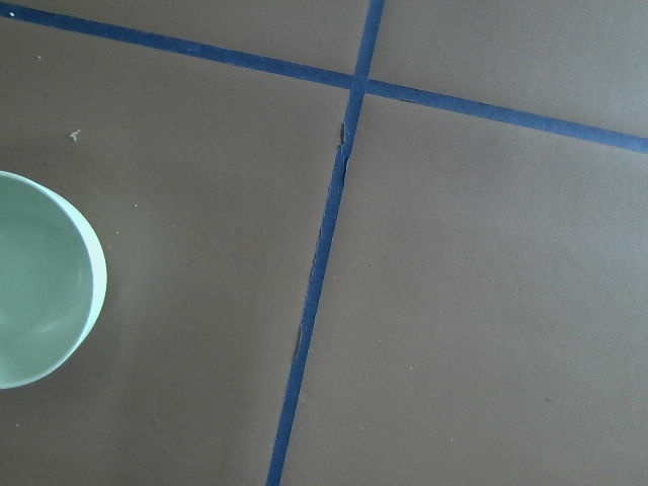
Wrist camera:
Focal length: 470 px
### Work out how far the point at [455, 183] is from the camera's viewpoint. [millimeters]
~329 mm.

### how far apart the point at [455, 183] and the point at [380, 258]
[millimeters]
~74 mm.

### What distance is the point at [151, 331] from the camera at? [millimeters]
~338 mm.

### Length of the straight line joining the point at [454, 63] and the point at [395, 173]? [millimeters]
~86 mm.

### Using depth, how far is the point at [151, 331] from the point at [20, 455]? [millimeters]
~136 mm.

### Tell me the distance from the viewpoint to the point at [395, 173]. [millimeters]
~329 mm.

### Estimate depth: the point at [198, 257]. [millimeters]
~334 mm.

